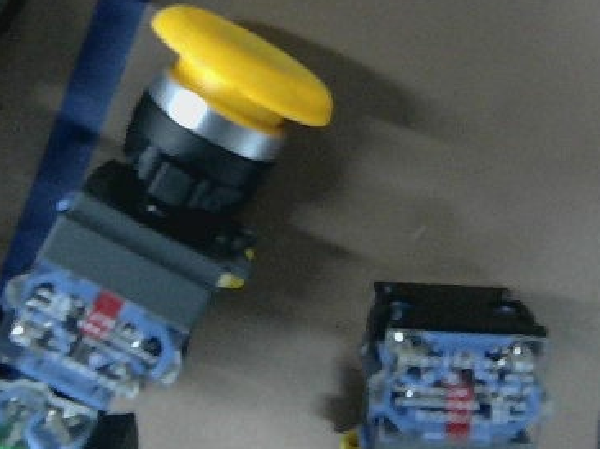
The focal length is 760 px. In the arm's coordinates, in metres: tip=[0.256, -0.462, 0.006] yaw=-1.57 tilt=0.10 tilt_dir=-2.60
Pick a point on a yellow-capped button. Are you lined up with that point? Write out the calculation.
Yellow-capped button: at (256, 86)
Spot straight below the gripper: (369, 409)
Gap right in the image ≈ -0.023 m
Gap up in the image ≈ 0.072 m
Image right, in the arm's axes = (cos(yaw), sin(yaw)) = (cos(-1.57), sin(-1.57)) = (0.001, -1.000)
Image up, in the arm's axes = (-sin(yaw), cos(yaw)) = (1.000, 0.001)
Move = gap right · image right + gap up · image up = -0.023 · (0.001, -1.000) + 0.072 · (1.000, 0.001) = (0.072, 0.023) m
Goal = tip + move = (0.256, -0.462) + (0.072, 0.023) = (0.328, -0.439) m
Length of the move = √(0.072² + 0.023²) = 0.076 m
Lined up (within 0.02 m)? 0.076 ≥ 0.02, so no
